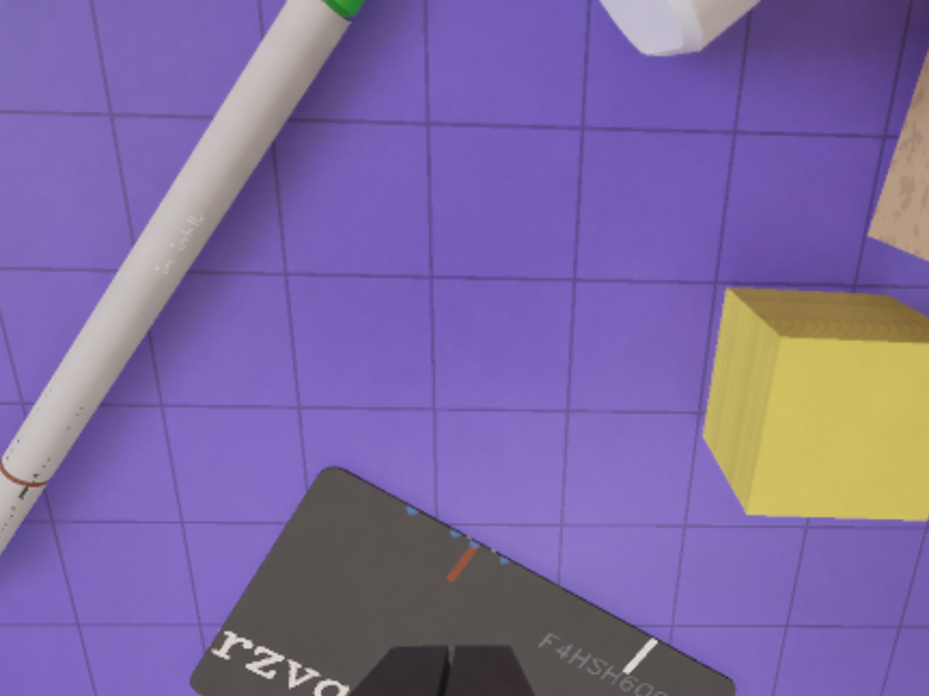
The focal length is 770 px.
How does the arm need to move the fingertips, in the gripper frame, to reach the pen at (160,261)? left 4.0 centimetres; up 3.7 centimetres; forward 3.3 centimetres
What's the left-right, up-down, front-back correction to get the jaws on the cube at (833,404)? right 4.6 centimetres; up 2.4 centimetres; forward 1.7 centimetres
Measure how far the card at (449,591) is from the gripper's fingertips. 4.1 centimetres
What distance along the pointing axis separates the jaws from the spot at pixel (475,339)? 4.0 centimetres
